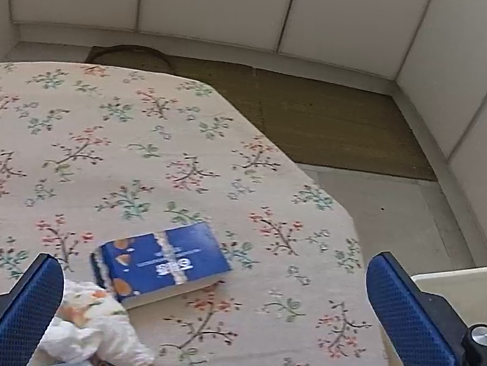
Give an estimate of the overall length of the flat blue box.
It measures roughly 4.2 inches.

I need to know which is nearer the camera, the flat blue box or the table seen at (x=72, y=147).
Closer: the flat blue box

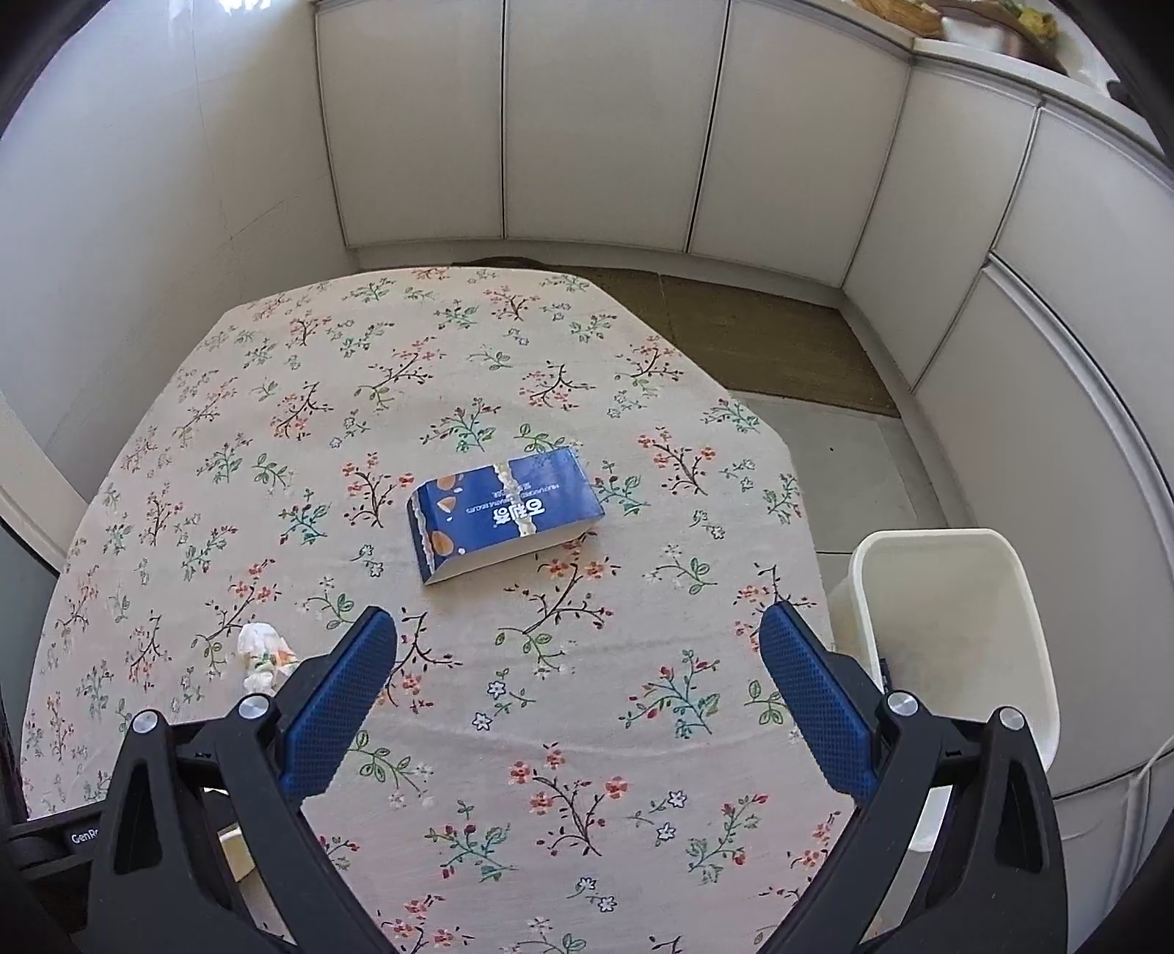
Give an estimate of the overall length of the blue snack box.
It measures roughly 4.2 inches.

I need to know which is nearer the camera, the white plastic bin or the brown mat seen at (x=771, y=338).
Closer: the white plastic bin

